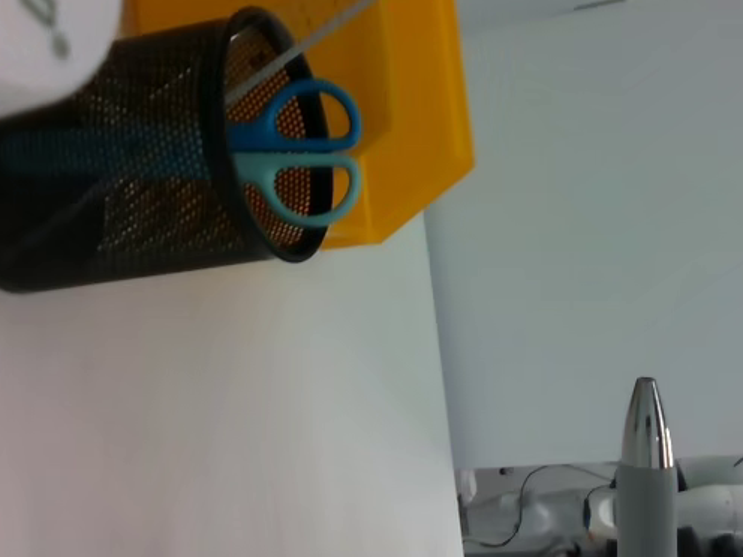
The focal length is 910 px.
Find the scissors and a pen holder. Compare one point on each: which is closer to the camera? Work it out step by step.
Scissors: pixel (265, 153), depth ≈ 31.9 cm
Pen holder: pixel (108, 183), depth ≈ 27.8 cm
Comparison: 27.8 < 31.9
Answer: pen holder
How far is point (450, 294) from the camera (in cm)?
83.7
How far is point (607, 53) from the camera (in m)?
0.807
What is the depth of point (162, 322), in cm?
39.8
